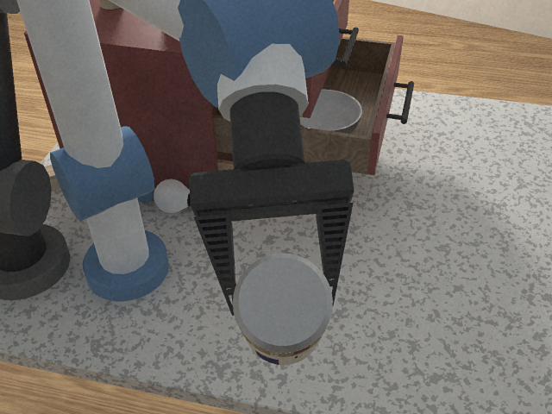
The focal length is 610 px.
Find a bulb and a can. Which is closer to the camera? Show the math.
Bulb: at (172, 196), depth ≈ 102.2 cm
Can: at (282, 307), depth ≈ 39.6 cm
Comparison: 39.6 < 102.2
Closer: can
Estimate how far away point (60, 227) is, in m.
1.039
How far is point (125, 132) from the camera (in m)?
0.815
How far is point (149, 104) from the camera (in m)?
0.986
